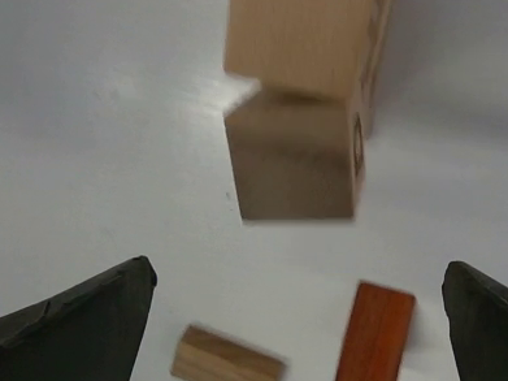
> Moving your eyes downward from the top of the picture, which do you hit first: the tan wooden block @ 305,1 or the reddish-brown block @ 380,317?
The tan wooden block.
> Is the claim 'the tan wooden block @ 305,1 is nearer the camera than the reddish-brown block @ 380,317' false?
No.
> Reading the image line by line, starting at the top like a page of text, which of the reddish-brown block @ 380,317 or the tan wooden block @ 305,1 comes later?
The reddish-brown block.
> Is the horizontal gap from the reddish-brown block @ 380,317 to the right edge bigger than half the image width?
No.
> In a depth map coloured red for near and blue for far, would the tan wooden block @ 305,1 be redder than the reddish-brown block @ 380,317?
Yes.
